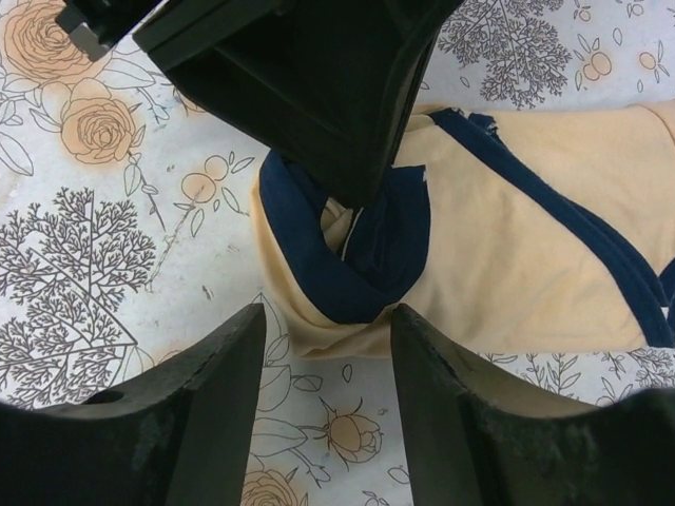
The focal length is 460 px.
Prompt: which one is more distant pixel (461, 428) or the counter at (35, 241)
Response: the counter at (35, 241)

Prompt: Is the tan underwear at (529, 241) or is pixel (660, 62) the farther one from the camera?
Response: pixel (660, 62)

Prompt: Could you estimate how far pixel (138, 112) is from the camera (cm)?
Response: around 16.9 cm

Prompt: Give me the depth of pixel (510, 320). Measure in cm.
Response: around 15.6 cm

Prompt: Where along the depth axis is pixel (477, 411), counting from the camera (cm)?
Response: around 6.5 cm

Prompt: Please tell me whether pixel (306, 123) or pixel (126, 348) is farther from the camera.
Response: pixel (126, 348)

